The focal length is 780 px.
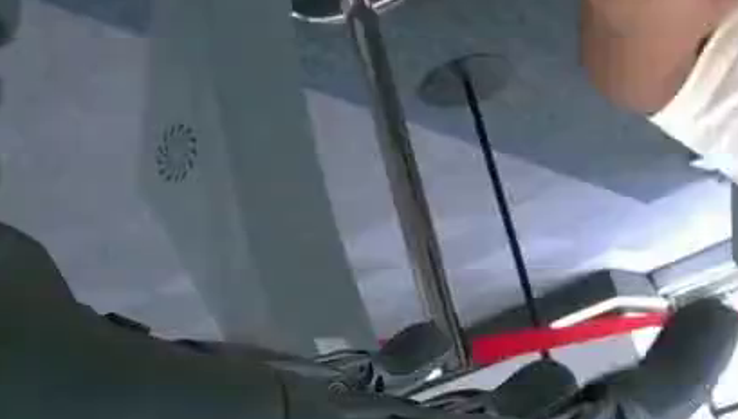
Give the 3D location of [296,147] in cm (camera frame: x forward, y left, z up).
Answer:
(129.4, 10.8, 9.9)

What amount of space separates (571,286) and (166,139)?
4.310 m

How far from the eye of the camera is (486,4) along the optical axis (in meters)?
1.988

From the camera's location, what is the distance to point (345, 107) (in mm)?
2456

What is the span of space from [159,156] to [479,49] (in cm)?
115.6

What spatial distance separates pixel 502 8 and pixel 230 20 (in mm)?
924

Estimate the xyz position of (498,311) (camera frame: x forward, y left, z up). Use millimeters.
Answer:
(5275, -898, -699)

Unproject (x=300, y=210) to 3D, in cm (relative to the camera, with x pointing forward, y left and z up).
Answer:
(123.1, 9.7, -0.2)

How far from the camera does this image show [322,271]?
1197 mm

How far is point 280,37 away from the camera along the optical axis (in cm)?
138.0

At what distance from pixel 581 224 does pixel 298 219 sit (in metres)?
3.124

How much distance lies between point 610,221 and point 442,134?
6.135ft

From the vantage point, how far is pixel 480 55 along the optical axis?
2.212m

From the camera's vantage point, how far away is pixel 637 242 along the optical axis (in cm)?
478.1

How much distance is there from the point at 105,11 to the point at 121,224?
110.7 centimetres

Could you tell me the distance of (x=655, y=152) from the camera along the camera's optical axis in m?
3.322

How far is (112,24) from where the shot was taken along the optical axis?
6.157 ft

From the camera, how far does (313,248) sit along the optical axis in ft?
3.951
